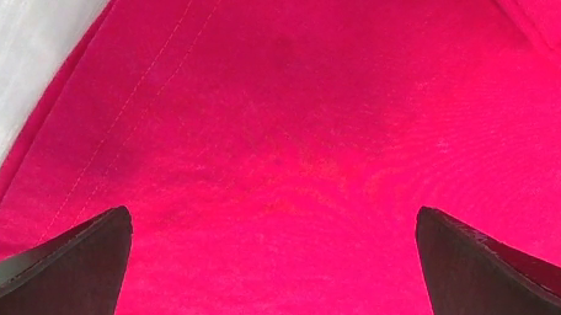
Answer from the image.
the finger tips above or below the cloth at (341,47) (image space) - Below.
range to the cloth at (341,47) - 14 cm.
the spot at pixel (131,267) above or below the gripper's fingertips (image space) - Below.
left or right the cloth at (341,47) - Right.
